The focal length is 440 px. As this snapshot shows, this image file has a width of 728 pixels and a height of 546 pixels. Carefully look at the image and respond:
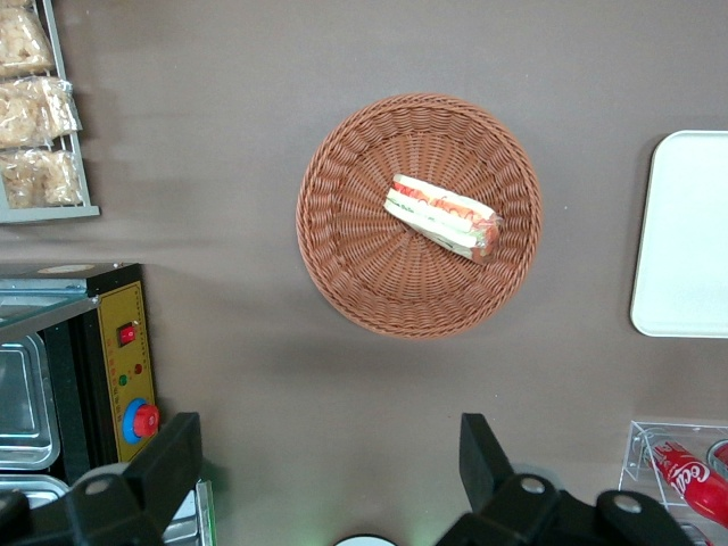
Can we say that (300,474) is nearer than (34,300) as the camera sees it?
No

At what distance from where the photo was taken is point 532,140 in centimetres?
55.7

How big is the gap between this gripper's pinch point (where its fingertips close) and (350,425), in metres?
0.509

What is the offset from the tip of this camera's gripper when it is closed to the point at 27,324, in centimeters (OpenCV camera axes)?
(-29.8, -1.0, 23.8)

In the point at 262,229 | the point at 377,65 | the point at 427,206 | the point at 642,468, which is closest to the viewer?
the point at 427,206

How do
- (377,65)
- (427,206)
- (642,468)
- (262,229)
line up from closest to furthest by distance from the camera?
(427,206) → (377,65) → (262,229) → (642,468)

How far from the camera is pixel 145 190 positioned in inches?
23.31

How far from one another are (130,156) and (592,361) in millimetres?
687

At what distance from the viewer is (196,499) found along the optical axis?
2.081 ft

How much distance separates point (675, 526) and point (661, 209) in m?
0.585

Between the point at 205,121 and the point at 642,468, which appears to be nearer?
the point at 205,121

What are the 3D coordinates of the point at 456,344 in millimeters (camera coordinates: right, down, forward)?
(125, 91, 614)

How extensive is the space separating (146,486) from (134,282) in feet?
1.798

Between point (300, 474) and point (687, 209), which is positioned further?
point (300, 474)

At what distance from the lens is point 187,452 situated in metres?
0.138

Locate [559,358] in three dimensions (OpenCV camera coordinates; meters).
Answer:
(0.267, 0.111, 0.611)

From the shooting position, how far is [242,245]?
601mm

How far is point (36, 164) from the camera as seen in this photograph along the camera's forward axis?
551 mm

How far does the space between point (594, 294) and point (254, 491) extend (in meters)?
0.576

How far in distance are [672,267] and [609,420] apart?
0.229 meters

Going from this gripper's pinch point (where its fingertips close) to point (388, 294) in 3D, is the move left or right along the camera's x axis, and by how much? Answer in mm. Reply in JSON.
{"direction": "right", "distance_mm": 40}

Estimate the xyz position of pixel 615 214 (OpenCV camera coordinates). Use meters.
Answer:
(0.323, -0.084, 0.569)

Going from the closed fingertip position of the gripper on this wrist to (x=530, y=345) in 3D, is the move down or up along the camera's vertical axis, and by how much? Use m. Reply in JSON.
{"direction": "down", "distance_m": 0.039}

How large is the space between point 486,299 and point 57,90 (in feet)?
1.945

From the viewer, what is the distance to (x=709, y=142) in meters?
0.545

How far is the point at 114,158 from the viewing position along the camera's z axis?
0.585 m

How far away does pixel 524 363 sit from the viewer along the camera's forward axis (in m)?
0.615
